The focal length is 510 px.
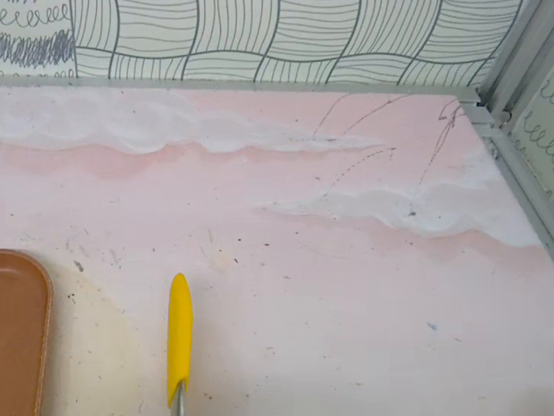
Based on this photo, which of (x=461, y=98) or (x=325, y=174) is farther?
(x=461, y=98)

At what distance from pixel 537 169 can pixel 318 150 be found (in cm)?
21.8

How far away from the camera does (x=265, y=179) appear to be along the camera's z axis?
385 millimetres

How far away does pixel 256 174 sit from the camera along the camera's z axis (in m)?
0.39

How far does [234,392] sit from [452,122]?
11.81 inches

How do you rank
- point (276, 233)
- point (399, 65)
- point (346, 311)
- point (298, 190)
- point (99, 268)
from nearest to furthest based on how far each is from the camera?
point (99, 268) < point (346, 311) < point (276, 233) < point (298, 190) < point (399, 65)

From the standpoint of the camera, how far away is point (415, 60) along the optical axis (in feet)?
1.70

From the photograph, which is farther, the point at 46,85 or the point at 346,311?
the point at 46,85

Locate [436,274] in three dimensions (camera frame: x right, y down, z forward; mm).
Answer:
(95, 42, 355)

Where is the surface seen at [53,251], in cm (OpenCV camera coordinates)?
(-14.2, 2.4, 29.9)

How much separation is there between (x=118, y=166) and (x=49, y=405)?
0.589 feet

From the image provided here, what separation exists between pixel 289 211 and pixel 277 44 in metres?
0.17

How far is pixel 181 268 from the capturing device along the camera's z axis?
1.029 ft

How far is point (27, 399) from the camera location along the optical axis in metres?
0.23

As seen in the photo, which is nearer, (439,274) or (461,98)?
(439,274)

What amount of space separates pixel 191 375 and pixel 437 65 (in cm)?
37.2

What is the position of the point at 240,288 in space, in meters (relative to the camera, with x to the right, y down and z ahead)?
(-0.024, 0.046, 0.313)

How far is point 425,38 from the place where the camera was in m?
0.51

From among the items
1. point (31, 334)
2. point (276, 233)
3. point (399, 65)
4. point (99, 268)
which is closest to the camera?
point (31, 334)

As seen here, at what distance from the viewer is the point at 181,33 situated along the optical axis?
1.475ft

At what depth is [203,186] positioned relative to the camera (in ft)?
1.21

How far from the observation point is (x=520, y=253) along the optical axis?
38.3 centimetres

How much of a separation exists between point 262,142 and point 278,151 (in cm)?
1.4
